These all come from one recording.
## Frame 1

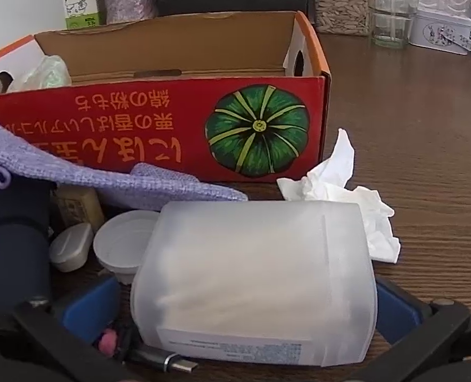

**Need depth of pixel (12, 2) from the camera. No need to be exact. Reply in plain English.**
0.77 m.

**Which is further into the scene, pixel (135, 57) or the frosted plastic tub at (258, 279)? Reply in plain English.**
I'd go with pixel (135, 57).

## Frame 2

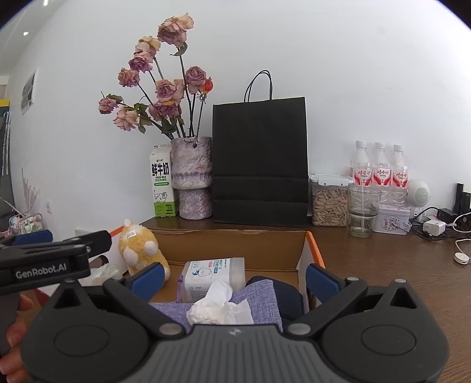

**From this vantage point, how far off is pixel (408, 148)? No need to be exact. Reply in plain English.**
That's 0.49 m.

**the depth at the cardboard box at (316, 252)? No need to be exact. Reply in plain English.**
0.25 m.

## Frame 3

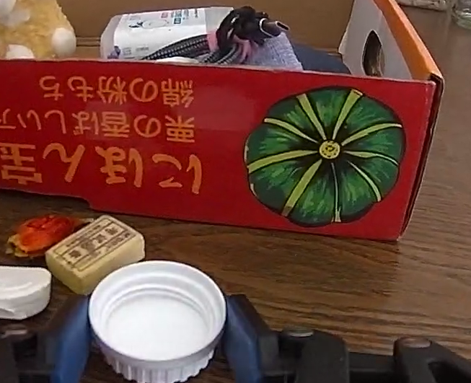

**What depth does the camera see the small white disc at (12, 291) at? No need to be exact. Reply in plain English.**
0.17 m.

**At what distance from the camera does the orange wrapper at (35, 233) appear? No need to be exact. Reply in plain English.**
0.19 m from the camera.

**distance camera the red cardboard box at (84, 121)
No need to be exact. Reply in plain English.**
It's 0.20 m away.

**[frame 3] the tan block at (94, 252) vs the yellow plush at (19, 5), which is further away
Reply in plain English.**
The yellow plush is more distant.

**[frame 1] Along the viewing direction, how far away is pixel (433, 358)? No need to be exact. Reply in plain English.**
Roughly 0.07 m.

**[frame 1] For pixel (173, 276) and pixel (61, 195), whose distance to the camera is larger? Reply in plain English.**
Looks like pixel (61, 195).

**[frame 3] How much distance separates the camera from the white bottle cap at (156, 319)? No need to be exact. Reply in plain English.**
0.15 m from the camera.

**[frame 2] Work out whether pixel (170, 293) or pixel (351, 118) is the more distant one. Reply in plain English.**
That would be pixel (351, 118).

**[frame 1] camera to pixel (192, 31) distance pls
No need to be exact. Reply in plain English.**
Roughly 0.40 m from the viewpoint.

